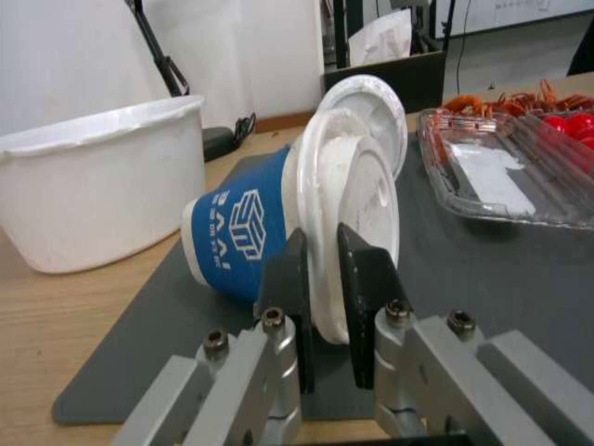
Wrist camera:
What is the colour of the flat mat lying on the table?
Dark grey.
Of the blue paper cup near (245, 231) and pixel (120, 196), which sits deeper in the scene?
pixel (120, 196)
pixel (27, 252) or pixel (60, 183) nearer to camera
pixel (60, 183)
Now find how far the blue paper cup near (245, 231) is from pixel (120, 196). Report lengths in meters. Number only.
0.160
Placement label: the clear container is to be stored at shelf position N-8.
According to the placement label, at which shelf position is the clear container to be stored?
Shelf position N-8.
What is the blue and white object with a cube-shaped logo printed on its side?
It is a paper cup lying tilted on its side.
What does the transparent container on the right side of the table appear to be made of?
It appears to be made of clear plastic.
